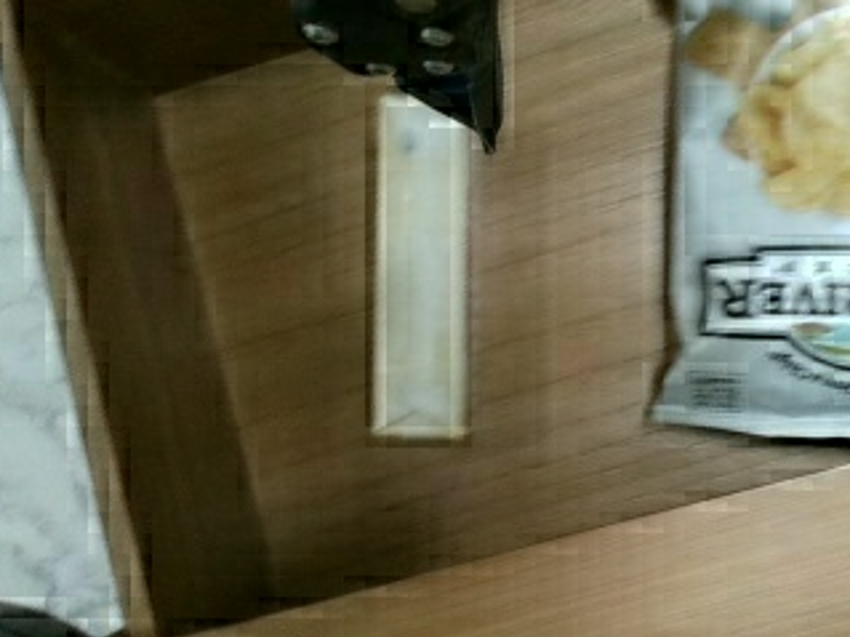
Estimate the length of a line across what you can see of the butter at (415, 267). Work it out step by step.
Physical size ≈ 3.2 cm
Edge pixels: (375, 266), (468, 269)
Size in the image = √((468 - 375)² + (269 - 266)²) = 93 px
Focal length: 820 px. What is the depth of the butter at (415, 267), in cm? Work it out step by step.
Depth = focal length · physical size / size in the image = 820 · 3.2 / 93 = 28.2 cm
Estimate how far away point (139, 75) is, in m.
0.313
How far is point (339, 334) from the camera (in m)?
0.312
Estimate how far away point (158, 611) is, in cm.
22.8
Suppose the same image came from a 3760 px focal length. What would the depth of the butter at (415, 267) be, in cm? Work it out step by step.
Depth = focal length · physical size / size in the image = 3760 · 3.2 / 93 = 129.4 cm
